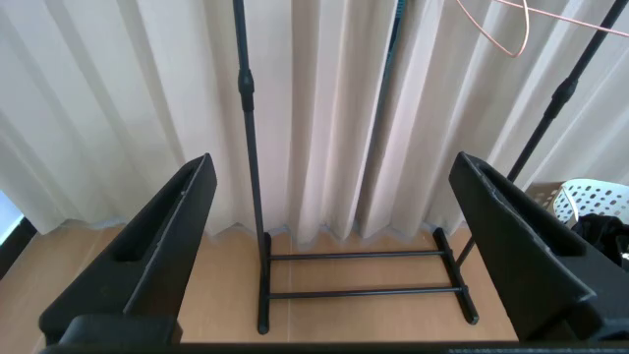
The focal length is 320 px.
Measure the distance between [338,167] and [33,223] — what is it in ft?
4.075

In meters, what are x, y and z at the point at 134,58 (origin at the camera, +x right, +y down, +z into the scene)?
(-0.472, -0.318, 0.857)

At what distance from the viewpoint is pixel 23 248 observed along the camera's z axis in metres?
1.326

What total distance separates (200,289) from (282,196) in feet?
1.572

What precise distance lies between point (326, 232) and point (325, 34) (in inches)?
34.44

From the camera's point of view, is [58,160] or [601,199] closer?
[58,160]

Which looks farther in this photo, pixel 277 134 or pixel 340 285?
pixel 340 285

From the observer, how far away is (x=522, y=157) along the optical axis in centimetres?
87.7

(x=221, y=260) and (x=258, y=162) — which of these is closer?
(x=258, y=162)

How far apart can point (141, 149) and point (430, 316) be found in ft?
3.902

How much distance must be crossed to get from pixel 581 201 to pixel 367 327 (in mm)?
1035

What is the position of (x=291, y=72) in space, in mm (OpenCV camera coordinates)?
(-54, -297, 910)

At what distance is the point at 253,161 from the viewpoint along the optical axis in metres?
0.831

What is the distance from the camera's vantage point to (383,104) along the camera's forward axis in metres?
0.953

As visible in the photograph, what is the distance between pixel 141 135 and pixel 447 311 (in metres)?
1.250

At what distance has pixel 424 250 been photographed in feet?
4.550

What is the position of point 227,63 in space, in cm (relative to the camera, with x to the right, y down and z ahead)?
(-22.7, -31.1, 87.7)

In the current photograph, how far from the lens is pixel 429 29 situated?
0.830m

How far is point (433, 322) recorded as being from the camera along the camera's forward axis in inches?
45.86

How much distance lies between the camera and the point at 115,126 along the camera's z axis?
1.016 m

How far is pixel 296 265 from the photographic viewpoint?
1.319 metres
